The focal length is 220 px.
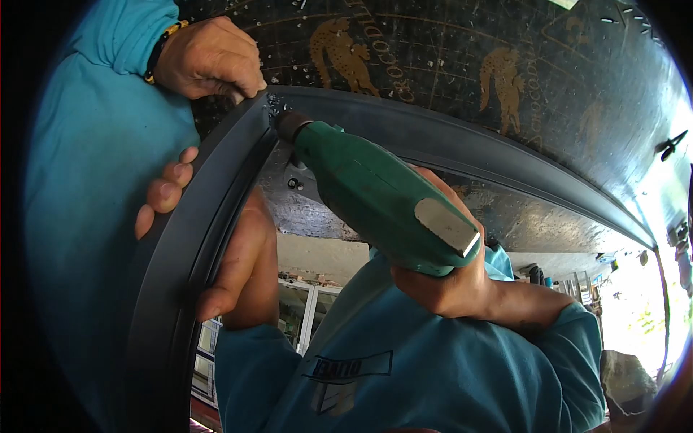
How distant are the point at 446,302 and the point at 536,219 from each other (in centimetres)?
32.4

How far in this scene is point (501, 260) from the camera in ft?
1.316

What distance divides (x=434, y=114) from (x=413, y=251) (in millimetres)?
151

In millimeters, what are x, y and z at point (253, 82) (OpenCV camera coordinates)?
(-97, -111, 149)

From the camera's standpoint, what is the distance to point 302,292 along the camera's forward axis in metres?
3.452

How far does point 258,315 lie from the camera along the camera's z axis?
0.717 feet

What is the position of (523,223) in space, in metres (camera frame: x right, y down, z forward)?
(0.296, 0.021, 0.346)

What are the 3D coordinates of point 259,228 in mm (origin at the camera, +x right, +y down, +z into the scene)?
(-84, 12, 160)

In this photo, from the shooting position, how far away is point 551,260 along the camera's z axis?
2074 mm

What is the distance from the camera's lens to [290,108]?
20.1 centimetres

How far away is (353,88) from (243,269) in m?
0.190

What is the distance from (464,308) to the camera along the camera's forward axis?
0.161m

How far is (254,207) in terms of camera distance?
0.557 feet

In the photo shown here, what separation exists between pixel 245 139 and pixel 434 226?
178mm

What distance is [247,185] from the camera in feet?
0.556

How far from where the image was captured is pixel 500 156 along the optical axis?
22.2 cm
